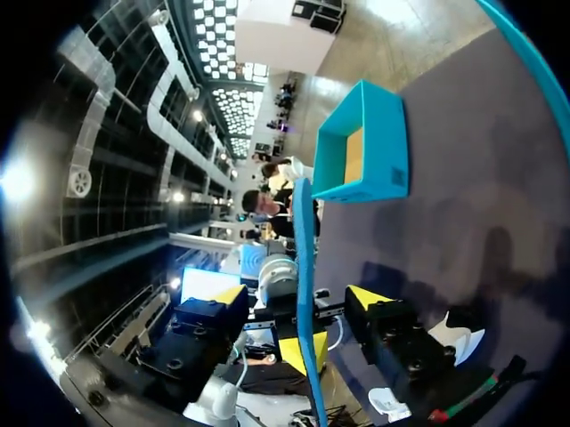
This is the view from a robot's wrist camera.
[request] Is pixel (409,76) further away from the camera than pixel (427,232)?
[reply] yes
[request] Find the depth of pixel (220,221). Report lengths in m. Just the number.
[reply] 7.5
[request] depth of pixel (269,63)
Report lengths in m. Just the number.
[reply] 4.3
